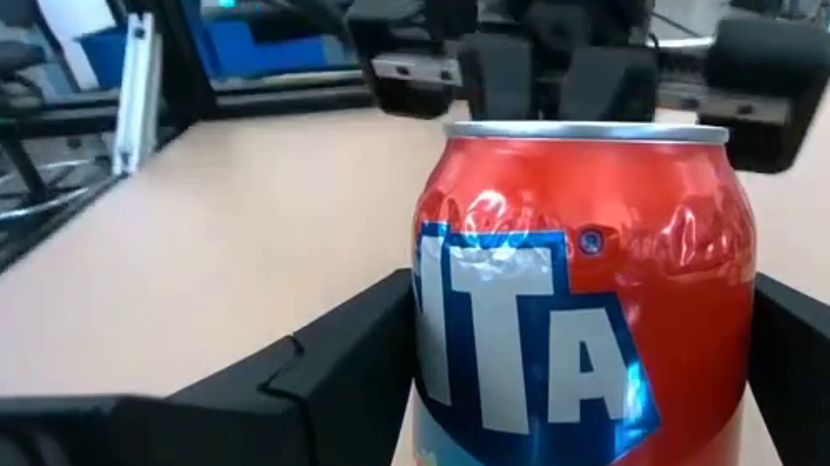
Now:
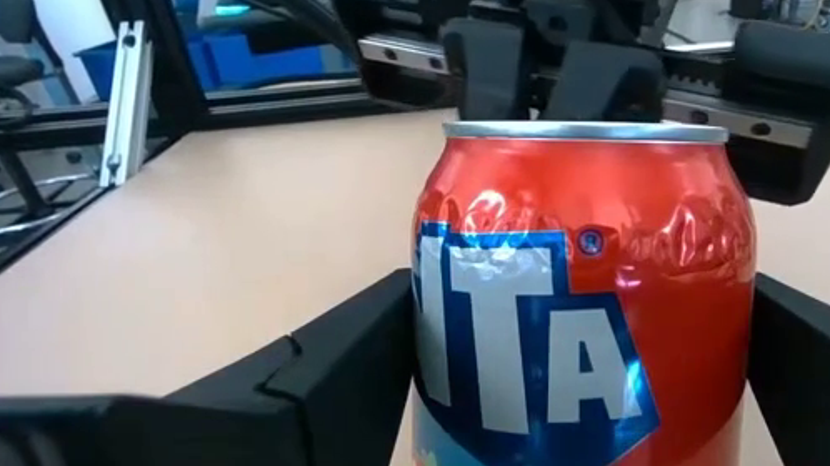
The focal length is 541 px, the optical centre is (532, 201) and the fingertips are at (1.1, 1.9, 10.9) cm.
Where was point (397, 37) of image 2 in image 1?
[408, 54]
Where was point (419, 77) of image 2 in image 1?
[429, 89]
